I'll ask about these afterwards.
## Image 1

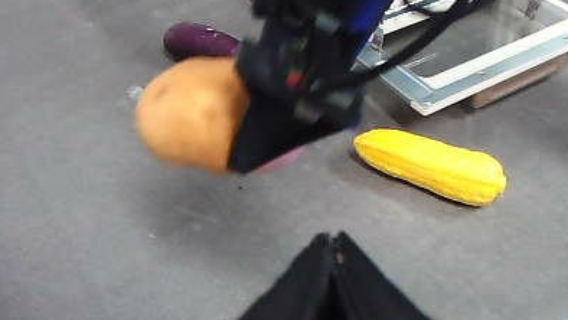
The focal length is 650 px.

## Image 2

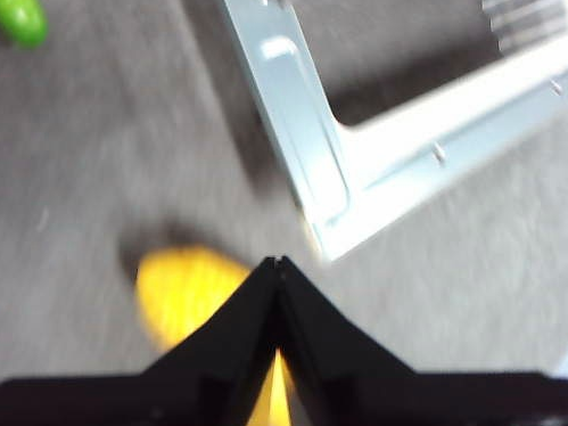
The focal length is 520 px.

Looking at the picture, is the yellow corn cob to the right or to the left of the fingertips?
left
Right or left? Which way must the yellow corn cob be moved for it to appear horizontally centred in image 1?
left
